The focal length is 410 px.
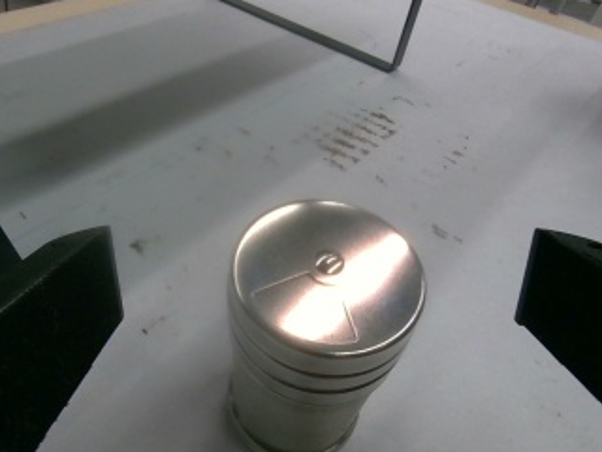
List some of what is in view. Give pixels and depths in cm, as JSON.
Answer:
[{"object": "steel canister", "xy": [326, 319], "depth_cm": 7.6}]

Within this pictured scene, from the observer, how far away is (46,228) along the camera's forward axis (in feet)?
0.584

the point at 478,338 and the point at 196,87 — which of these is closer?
the point at 478,338

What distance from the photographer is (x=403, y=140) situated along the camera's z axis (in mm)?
264

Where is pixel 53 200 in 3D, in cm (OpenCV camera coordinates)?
(-12.0, -1.2, 19.0)

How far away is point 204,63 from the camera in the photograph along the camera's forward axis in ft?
0.989

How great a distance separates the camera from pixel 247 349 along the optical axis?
0.083 m

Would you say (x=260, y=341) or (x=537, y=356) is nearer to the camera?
(x=260, y=341)

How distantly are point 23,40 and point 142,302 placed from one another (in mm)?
259

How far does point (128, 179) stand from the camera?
0.206 metres

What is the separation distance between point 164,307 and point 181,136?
116mm

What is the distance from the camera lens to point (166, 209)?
0.196 metres

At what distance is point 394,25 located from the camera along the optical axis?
40.0 centimetres

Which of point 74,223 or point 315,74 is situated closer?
point 74,223

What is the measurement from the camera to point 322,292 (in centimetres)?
7.9

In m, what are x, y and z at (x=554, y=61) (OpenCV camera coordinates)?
(0.230, -0.150, 0.384)

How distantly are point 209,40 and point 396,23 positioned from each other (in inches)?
7.40

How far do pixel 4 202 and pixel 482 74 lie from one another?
35.1 centimetres
